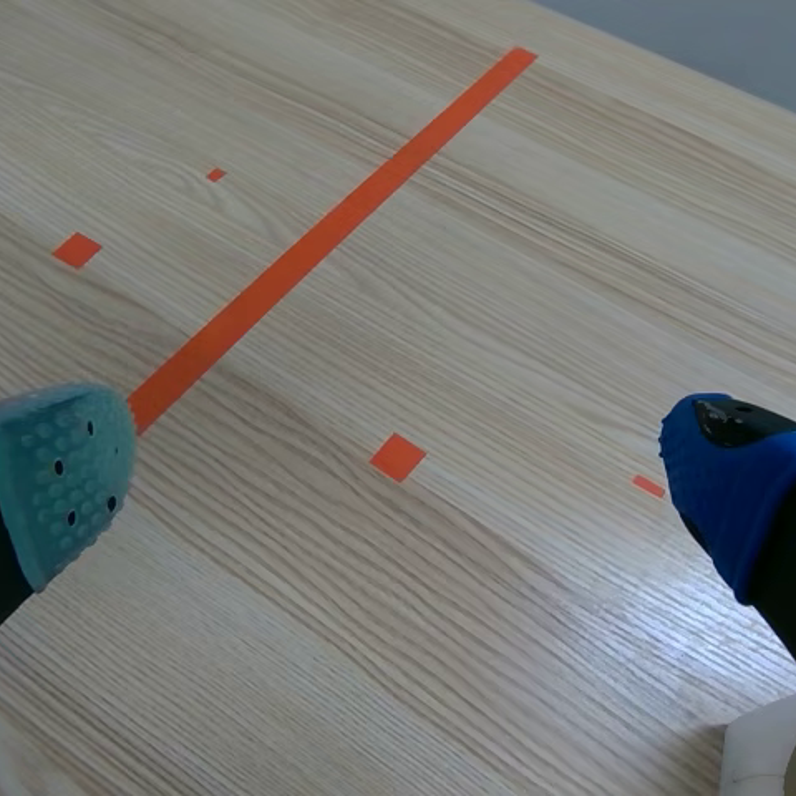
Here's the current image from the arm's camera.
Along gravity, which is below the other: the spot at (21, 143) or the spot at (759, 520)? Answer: the spot at (21, 143)
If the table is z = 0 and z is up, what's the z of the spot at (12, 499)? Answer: ~19.5 cm
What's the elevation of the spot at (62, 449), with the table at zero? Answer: ~19.2 cm
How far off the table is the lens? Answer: ~28.4 cm
